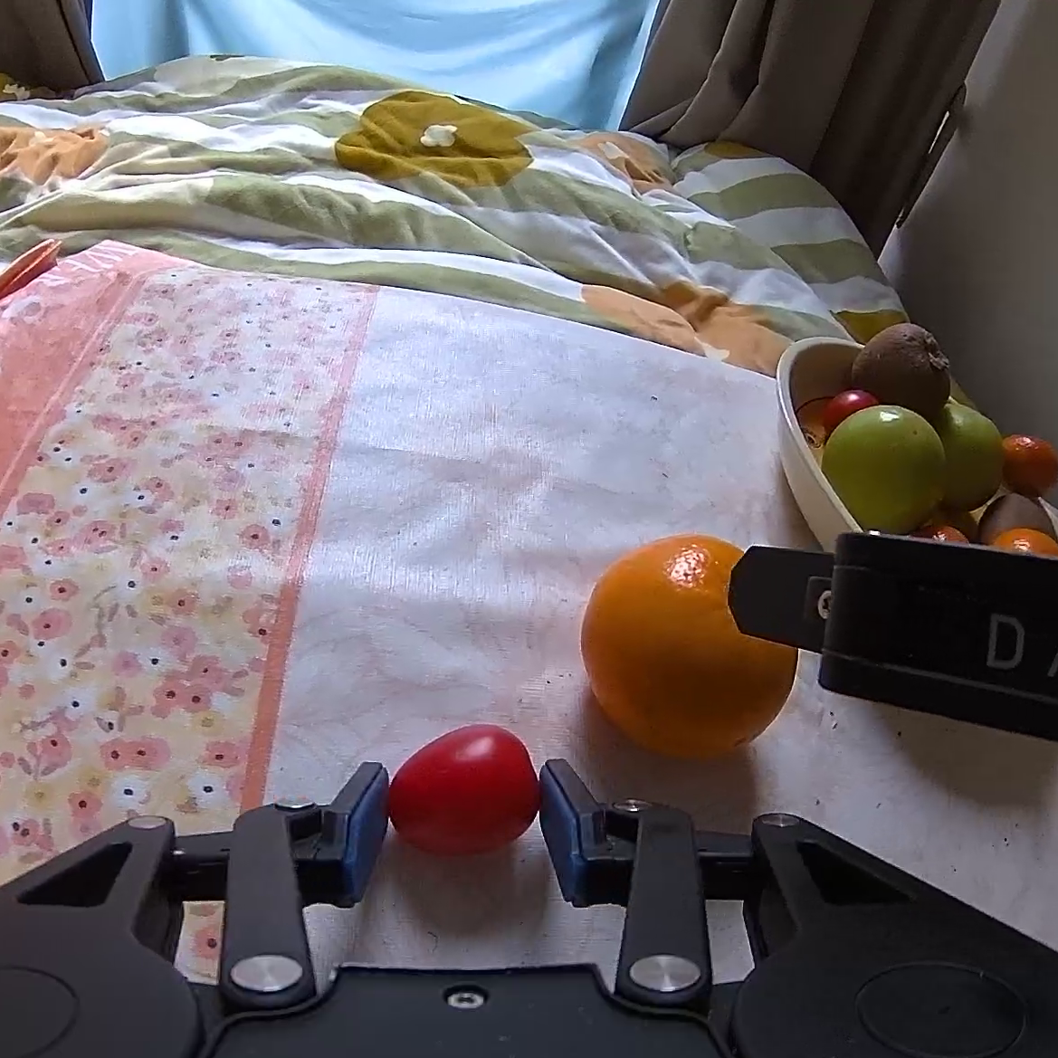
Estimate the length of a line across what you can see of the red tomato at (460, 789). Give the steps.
Real size ≈ 2.7 cm
Edge pixels: (441, 737), (483, 851)
Apparent size = √((483 - 441)² + (851 - 737)²) = 121 px
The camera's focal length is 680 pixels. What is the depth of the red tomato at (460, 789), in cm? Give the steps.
Depth = focal length · real size / apparent size = 680 · 2.7 / 121 = 15.2 cm
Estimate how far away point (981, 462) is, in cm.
25.3
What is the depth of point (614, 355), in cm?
28.3
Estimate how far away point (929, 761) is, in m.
0.20
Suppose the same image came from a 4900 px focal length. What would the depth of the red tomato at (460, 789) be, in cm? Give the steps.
Depth = focal length · real size / apparent size = 4900 · 2.7 / 121 = 109.3 cm
